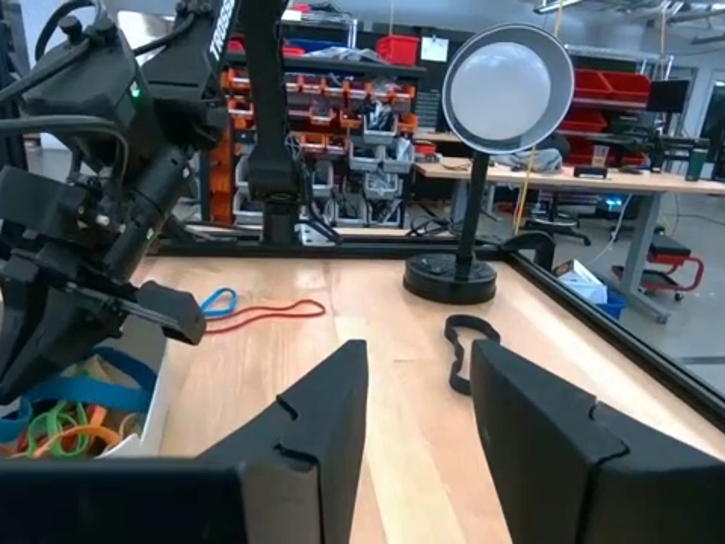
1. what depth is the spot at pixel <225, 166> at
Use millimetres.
2504 millimetres, roughly.
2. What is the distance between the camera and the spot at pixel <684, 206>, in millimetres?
Depth: 5270 millimetres.
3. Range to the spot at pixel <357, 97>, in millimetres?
2173 millimetres or so.
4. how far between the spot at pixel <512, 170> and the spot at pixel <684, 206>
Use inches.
The distance is about 156.2 inches.
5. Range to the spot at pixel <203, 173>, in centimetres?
About 253.3 centimetres from the camera.
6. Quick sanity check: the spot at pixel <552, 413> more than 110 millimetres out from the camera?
no
